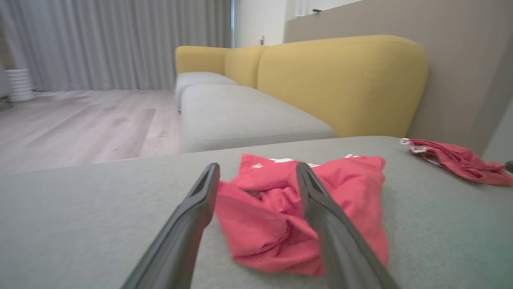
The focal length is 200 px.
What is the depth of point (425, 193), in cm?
31.1
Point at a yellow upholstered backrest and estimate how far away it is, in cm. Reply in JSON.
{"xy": [351, 78], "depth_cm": 73.1}
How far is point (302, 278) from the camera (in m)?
0.179
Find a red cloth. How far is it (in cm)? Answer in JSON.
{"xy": [453, 157], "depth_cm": 37.1}
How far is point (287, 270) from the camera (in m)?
0.177
